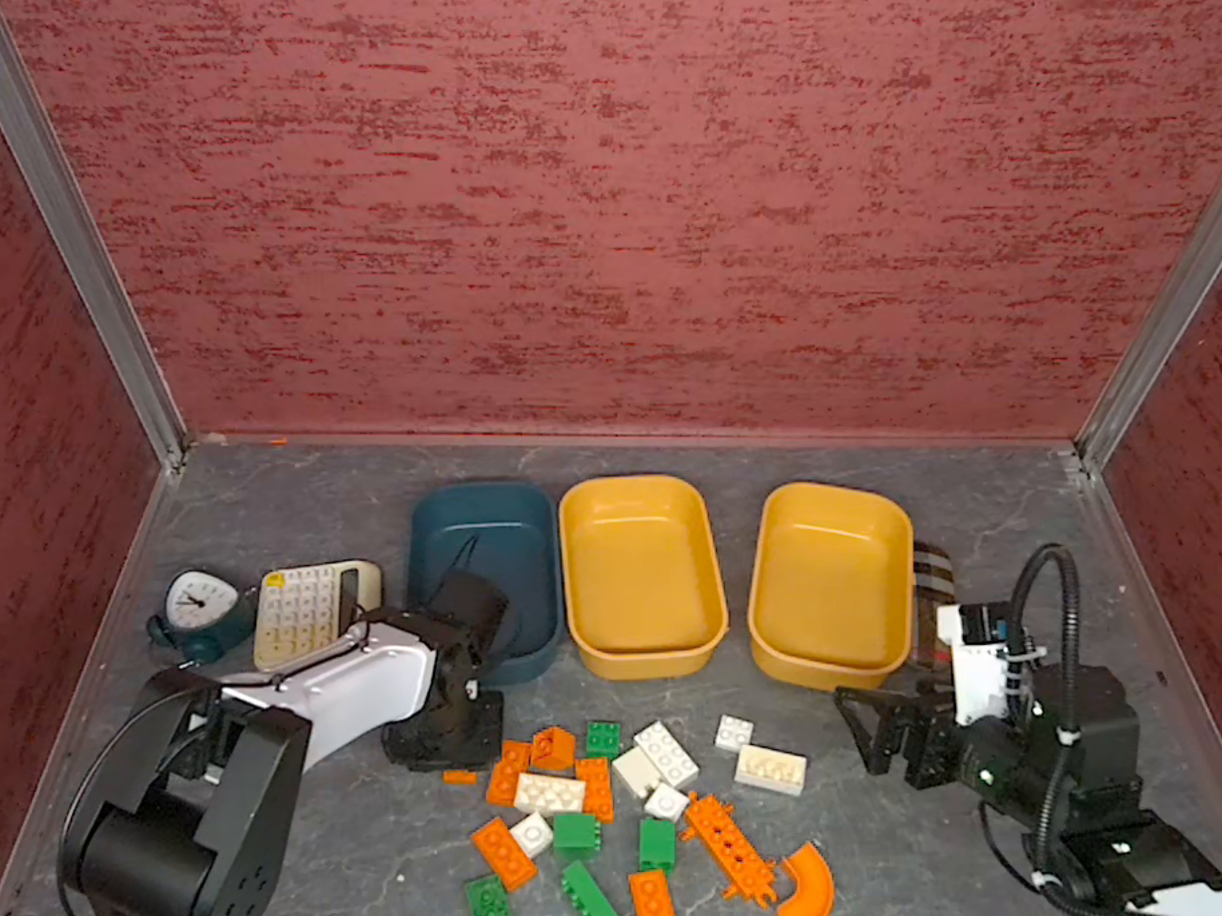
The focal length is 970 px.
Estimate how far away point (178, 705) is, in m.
0.512
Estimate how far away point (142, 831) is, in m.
0.491
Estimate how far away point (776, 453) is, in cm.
124.3
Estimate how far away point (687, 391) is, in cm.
122.4
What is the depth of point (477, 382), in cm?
121.0
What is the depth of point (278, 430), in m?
1.298
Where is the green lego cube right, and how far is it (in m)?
(656, 841), 0.879 m
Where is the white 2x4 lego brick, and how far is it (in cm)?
(656, 755), 94.8 cm
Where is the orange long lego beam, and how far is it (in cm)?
(712, 825), 90.4 cm
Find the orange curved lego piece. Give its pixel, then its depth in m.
(808, 908), 0.861 m
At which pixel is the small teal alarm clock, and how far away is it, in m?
(202, 618), 1.019 m
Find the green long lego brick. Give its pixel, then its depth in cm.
(590, 900), 84.6 cm
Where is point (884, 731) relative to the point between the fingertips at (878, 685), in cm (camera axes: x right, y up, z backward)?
-2.4, -1.9, 9.9
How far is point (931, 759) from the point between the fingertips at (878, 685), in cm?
10.6
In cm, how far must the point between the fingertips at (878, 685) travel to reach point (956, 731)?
10.7
